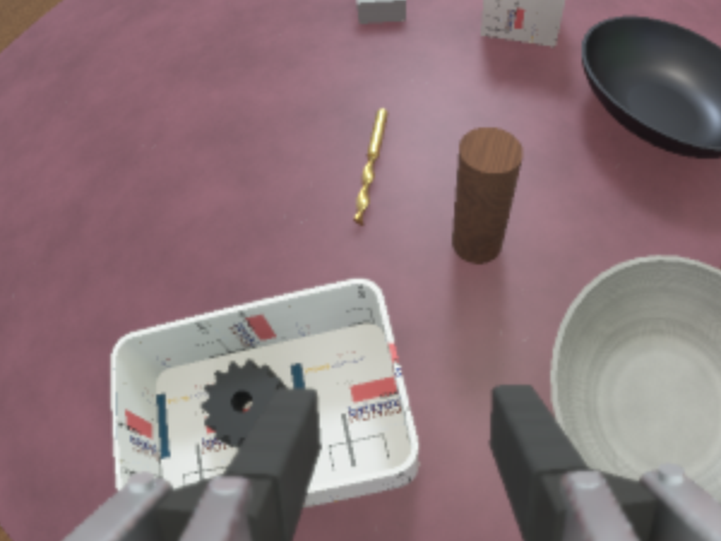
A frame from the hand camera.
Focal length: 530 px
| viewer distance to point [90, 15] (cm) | 54.6 |
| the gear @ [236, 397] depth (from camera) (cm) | 26.8 |
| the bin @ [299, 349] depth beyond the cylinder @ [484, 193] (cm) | 4.0 |
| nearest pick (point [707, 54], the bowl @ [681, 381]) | bowl @ [681, 381] |
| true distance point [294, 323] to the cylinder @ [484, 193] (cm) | 12.0 |
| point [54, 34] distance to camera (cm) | 54.0 |
